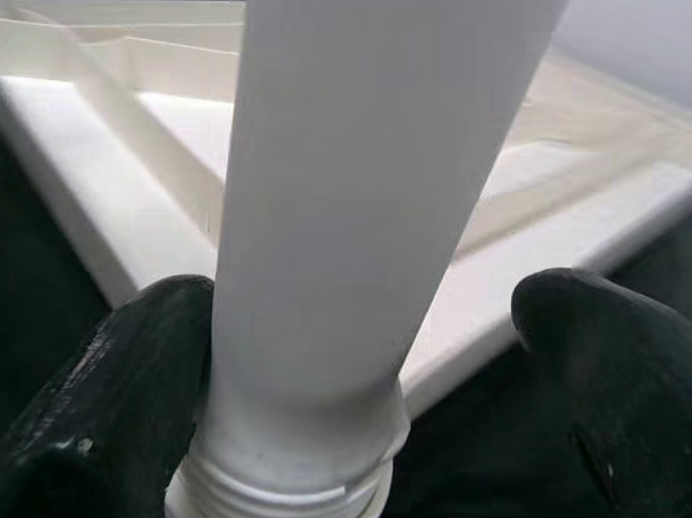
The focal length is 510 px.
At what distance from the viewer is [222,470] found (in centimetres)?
8.1

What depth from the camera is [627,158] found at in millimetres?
344

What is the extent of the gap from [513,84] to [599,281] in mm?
44

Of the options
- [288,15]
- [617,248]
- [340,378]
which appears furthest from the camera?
[617,248]

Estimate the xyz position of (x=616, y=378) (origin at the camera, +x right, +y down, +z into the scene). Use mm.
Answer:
(37, 16, 71)

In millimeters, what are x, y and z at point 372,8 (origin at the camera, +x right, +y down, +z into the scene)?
(3, -25, 50)

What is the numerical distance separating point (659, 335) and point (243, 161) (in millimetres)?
60

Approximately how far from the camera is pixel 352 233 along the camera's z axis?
60 millimetres

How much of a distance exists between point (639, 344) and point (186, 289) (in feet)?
0.214

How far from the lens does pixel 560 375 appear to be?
0.084m

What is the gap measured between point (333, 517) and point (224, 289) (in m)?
0.045

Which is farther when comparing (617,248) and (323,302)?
(617,248)

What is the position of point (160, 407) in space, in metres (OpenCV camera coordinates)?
(-0.023, 0.018, 0.063)

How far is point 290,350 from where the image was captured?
0.070 m

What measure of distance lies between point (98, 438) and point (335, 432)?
0.121 ft

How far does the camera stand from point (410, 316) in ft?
0.242

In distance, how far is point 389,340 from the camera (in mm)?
74

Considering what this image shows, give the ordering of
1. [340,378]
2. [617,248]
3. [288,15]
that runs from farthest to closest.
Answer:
[617,248]
[340,378]
[288,15]

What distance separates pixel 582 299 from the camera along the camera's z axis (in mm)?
83

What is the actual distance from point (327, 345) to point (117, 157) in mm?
179

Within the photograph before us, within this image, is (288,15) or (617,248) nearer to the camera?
(288,15)

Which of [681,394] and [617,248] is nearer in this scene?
[681,394]

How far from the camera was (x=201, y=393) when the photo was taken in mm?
80
